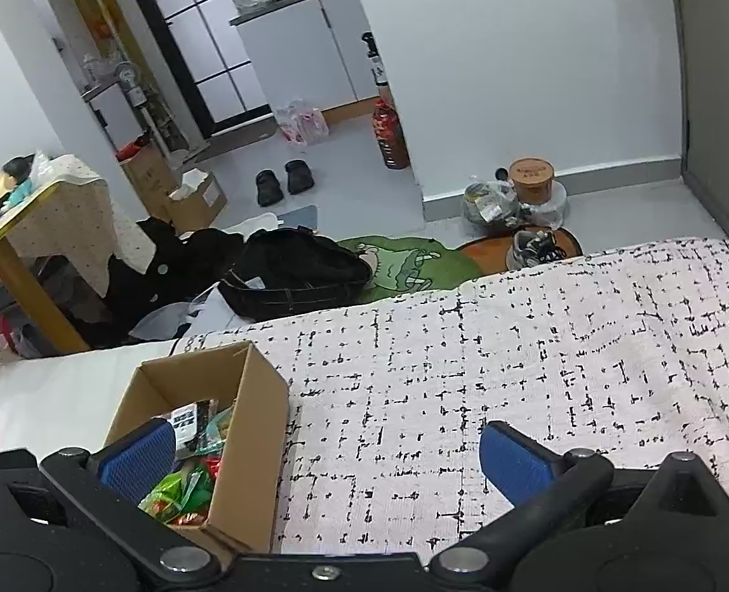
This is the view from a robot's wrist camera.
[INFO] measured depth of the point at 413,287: 1.30 metres
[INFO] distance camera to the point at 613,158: 1.34 metres
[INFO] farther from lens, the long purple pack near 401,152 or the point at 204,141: Not in the image
